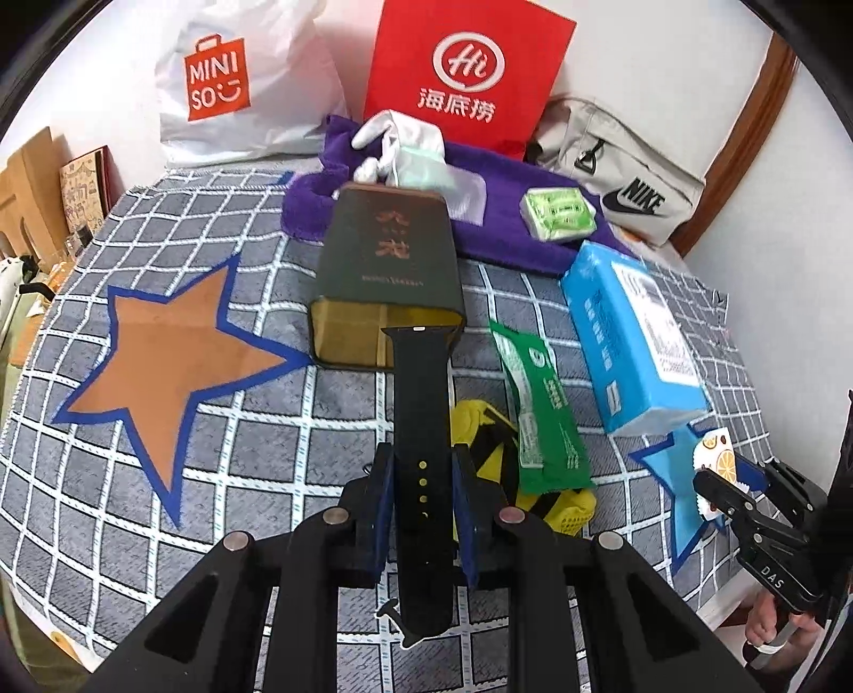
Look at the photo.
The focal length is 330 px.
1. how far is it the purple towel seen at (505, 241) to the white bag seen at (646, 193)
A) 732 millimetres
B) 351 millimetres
B
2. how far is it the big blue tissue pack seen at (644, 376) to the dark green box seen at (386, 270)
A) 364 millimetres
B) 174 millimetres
B
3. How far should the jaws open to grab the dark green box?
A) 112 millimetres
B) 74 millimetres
B
